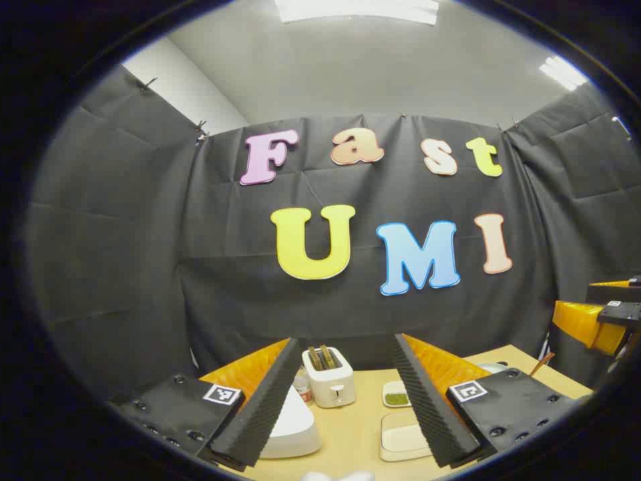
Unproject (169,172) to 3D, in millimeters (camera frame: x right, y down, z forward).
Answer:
(-783, -388, 835)

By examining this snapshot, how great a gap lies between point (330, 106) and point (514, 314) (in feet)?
8.511

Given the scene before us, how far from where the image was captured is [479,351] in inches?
27.86

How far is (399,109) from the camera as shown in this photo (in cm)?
175.3

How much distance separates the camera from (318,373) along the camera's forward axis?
20.92 inches

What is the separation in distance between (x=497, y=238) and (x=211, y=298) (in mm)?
1414

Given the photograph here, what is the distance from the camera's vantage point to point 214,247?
0.931m

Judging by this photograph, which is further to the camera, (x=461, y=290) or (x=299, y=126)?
(x=299, y=126)

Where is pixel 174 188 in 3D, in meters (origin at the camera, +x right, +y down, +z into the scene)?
(-0.764, -0.305, 0.887)

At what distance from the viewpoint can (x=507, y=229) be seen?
0.761m

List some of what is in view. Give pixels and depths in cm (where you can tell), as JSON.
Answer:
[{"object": "white rice cooker", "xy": [293, 427]}, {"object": "thin brown handle", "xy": [543, 362]}, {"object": "white toaster", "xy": [330, 377], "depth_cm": 50.5}]

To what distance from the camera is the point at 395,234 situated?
85.4cm

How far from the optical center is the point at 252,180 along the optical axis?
0.972 m

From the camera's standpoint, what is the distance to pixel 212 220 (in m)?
0.951

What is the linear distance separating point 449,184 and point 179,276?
1424 mm

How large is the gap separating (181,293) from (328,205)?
2.869ft

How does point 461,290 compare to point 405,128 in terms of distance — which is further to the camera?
point 405,128
